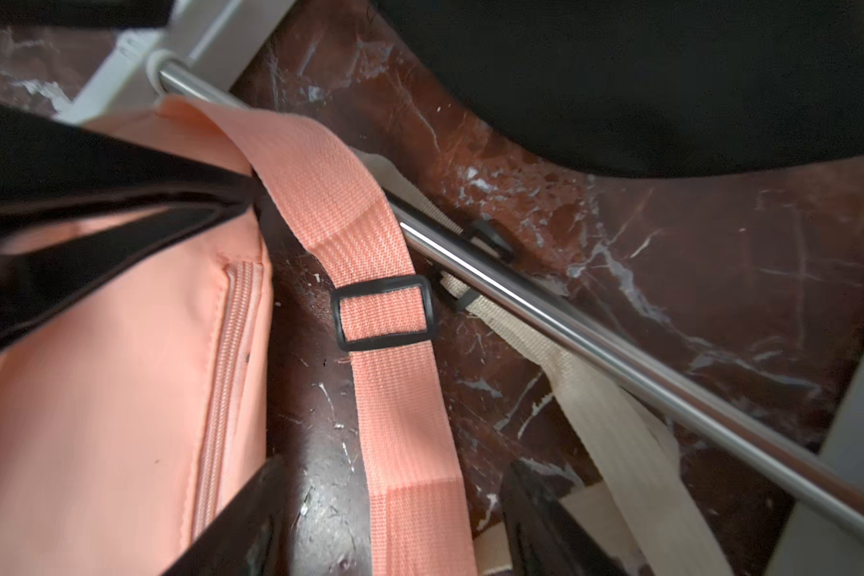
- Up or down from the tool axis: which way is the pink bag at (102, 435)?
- down
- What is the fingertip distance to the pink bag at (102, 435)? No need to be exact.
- 140 millimetres
